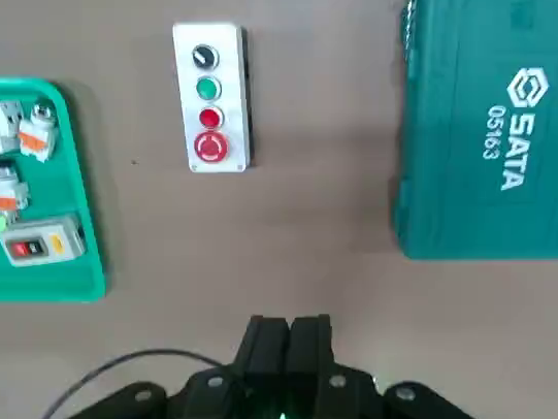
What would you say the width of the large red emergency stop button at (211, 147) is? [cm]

The large red emergency stop button at (211, 147): about 3.9 centimetres.

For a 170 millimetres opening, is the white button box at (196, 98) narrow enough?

yes

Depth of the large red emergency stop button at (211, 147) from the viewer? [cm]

Its depth is about 47.5 centimetres.

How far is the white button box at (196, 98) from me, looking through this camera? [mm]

Close to 462 millimetres.

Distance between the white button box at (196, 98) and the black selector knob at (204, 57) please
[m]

approx 0.049 metres

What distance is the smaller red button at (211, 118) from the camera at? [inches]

Its depth is about 18.2 inches.

